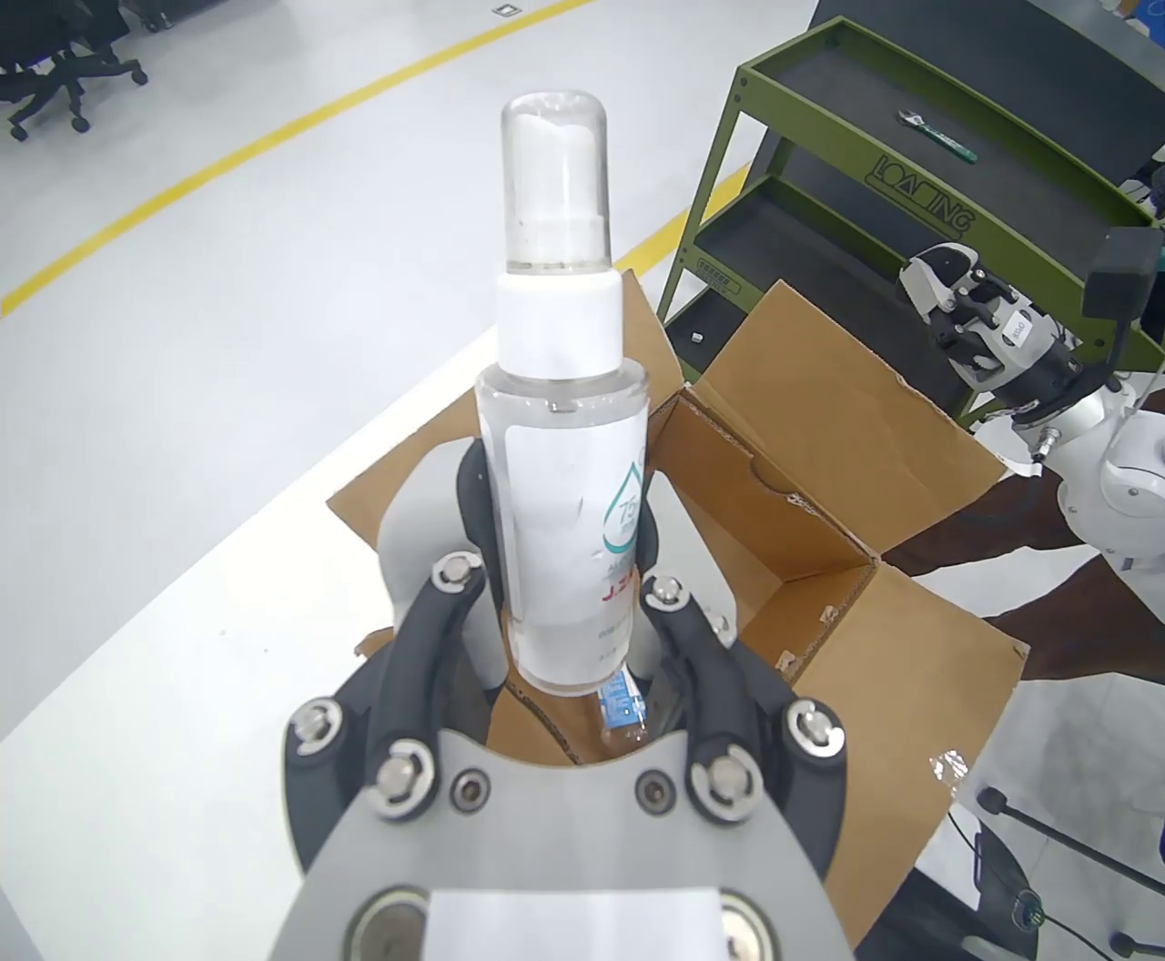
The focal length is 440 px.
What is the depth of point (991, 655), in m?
0.310
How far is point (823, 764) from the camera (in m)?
0.066
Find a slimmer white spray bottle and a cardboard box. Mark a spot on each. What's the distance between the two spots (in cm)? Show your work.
Slimmer white spray bottle: pixel (560, 401), depth: about 9.4 cm
Cardboard box: pixel (803, 459), depth: about 38.3 cm
Gap in the image plane: about 21.3 cm
Depth gap = 38.3 - 9.4 = 28.9 cm
Distance = sqrt(gap in the image plane^2 + depth gap^2) = sqrt(21.3^2 + 28.9^2) = 35.9 cm
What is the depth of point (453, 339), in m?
1.369
